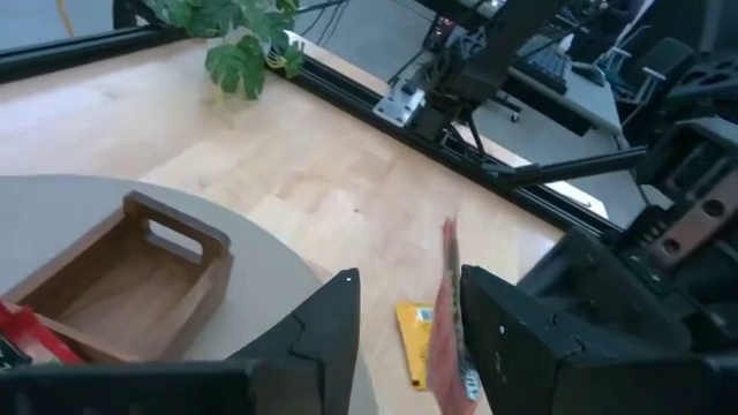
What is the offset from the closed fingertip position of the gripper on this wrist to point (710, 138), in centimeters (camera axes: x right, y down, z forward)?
(11.3, -4.5, 2.5)

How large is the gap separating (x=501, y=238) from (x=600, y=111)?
658 millimetres

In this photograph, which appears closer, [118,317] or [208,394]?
[208,394]

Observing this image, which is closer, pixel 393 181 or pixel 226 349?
pixel 226 349

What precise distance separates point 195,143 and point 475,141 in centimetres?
38.6

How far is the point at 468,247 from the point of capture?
430 mm

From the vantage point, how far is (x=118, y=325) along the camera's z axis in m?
0.223

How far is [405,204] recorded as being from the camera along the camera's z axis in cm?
44.2

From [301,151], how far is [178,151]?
13.1cm

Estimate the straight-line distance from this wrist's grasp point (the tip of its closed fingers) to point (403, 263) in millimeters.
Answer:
262

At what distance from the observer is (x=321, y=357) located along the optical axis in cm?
6.1

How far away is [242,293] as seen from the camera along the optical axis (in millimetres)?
280

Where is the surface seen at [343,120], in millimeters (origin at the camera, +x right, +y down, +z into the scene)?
(-41, -129, 527)

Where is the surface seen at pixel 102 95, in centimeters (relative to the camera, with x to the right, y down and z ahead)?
(-27.3, -11.8, 37.4)

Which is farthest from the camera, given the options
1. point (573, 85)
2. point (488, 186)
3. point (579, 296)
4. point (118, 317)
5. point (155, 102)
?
point (573, 85)

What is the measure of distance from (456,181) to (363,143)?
0.141 m

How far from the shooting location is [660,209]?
5.85 inches

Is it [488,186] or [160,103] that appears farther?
[488,186]

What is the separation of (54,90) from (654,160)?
476mm

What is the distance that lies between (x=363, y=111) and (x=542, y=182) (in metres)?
0.274

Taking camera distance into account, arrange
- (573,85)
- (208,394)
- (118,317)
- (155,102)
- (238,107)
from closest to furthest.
(208,394)
(118,317)
(155,102)
(238,107)
(573,85)

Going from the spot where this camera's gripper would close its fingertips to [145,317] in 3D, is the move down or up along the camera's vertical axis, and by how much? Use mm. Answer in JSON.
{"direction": "down", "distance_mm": 48}

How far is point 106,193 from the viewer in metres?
0.297

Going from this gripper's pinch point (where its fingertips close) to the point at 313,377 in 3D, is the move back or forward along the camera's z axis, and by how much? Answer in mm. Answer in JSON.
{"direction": "back", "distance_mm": 53}

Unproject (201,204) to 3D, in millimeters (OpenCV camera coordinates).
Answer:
(-149, -6, 325)

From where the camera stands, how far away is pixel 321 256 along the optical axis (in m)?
0.336

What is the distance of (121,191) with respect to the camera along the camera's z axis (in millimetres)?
302
